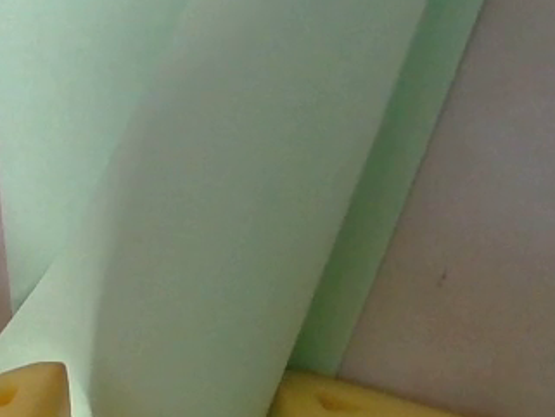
Query: Need depth of the point at (464, 132) from the camera.
A. 2.9 in
B. 6.3 in
Result: A
Query: Identify the one closer to the camera: the point at (548, 61) or the point at (135, 64).
A. the point at (548, 61)
B. the point at (135, 64)
Result: A
Query: What depth would a depth sensor at the camera report for the point at (476, 255)?
A. 5.2 in
B. 3.0 in
C. 1.8 in
D. 8.8 in
Result: B
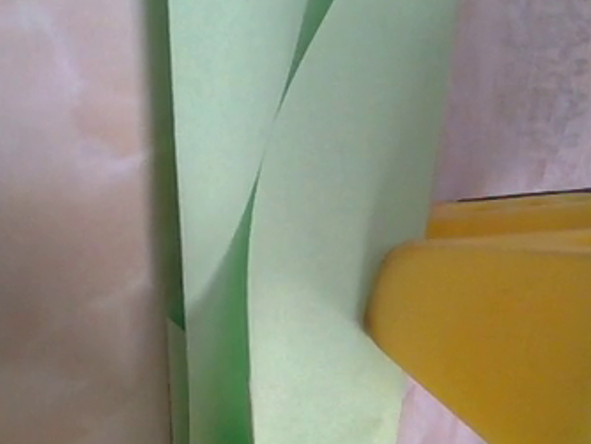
Query: Need depth of the point at (211, 190) from the camera.
A. 3.3 in
B. 1.8 in
C. 0.9 in
Result: A
Query: Identify the one closer to the camera: the point at (52, 16) or the point at (521, 381).
A. the point at (52, 16)
B. the point at (521, 381)
Result: A
Query: What depth would a depth sensor at the camera report for the point at (0, 53)?
A. 4.3 in
B. 2.4 in
Result: B
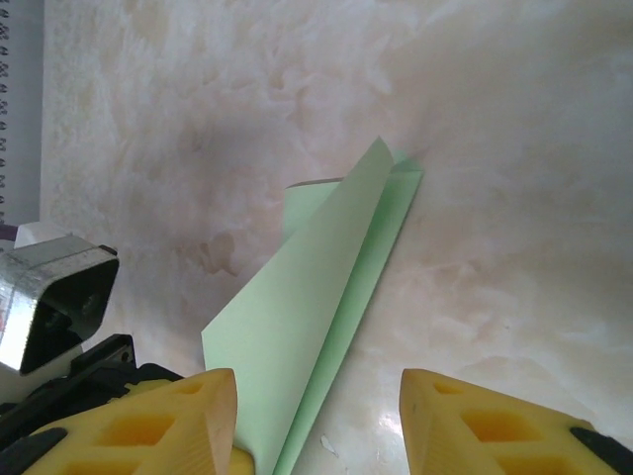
Query: Need depth of the point at (31, 199) from the camera.
A. 25.6 in
B. 12.1 in
Result: A
Query: Identify the one closer to the camera: the point at (563, 432) or the point at (543, 67).
A. the point at (543, 67)
B. the point at (563, 432)
Result: B
Query: What depth would a depth sensor at the camera report for the point at (30, 350)?
A. 3.0 in
B. 5.4 in
Result: B
